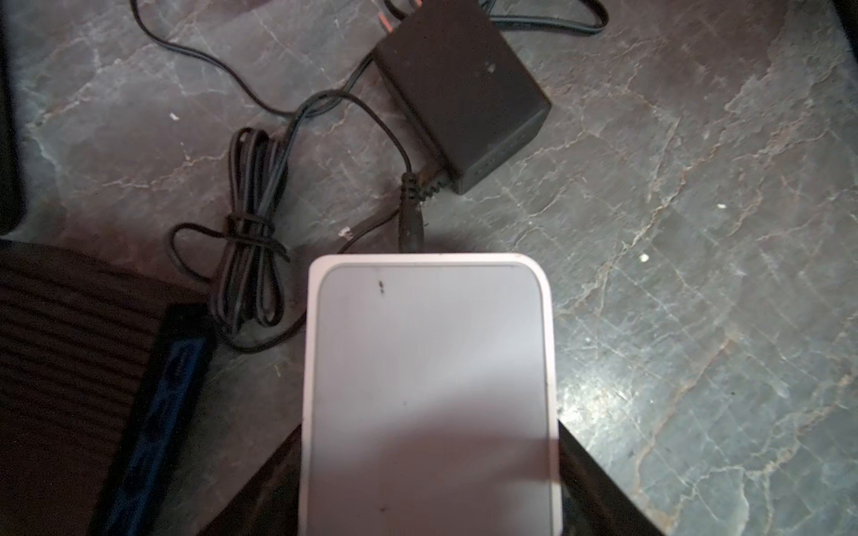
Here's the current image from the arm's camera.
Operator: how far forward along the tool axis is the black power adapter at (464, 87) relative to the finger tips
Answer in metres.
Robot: 0.044 metres.
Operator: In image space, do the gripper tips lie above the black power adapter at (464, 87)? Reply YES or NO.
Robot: NO.
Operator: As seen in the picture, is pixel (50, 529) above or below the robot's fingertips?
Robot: Below.
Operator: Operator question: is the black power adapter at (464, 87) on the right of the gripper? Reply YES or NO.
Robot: YES
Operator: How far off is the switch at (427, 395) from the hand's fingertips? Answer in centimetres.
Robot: Approximately 2.0 centimetres.
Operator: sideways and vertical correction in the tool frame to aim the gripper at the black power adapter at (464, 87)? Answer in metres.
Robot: Right: 0.013 metres, then up: 0.092 metres.
